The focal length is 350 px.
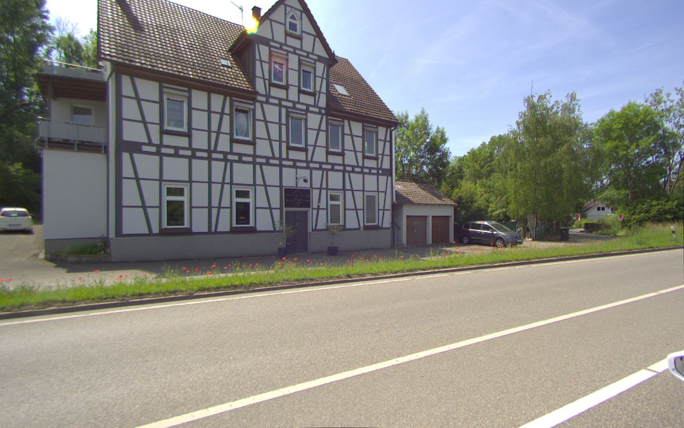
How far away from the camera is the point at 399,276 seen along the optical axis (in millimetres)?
8482

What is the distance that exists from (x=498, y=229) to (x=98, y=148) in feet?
79.7

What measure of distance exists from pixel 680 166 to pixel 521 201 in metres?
21.8

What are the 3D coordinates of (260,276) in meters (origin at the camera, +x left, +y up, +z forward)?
(1.78, -1.20, 7.40)

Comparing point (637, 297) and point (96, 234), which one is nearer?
point (637, 297)

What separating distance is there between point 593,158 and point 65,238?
38480 mm

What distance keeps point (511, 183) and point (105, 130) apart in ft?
96.0

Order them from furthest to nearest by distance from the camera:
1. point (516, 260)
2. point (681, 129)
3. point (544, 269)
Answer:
point (681, 129)
point (516, 260)
point (544, 269)

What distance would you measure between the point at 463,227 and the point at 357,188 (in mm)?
10075

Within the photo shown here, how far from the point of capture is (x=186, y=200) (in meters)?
16.5

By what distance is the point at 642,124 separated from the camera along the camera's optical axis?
1440 inches

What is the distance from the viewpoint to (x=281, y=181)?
19.3m

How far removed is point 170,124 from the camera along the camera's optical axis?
16.1 m

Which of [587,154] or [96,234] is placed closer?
[96,234]

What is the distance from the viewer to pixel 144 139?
609 inches

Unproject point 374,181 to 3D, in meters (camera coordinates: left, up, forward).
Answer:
(-2.04, 2.27, 23.41)

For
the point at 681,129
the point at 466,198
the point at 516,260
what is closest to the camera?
the point at 516,260

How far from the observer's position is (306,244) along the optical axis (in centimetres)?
2042

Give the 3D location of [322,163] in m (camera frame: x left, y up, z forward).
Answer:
(1.35, 3.07, 20.95)

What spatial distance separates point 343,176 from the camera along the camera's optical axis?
21.9 metres

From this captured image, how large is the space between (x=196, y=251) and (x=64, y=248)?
16.5 feet

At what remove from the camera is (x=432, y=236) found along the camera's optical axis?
27545mm
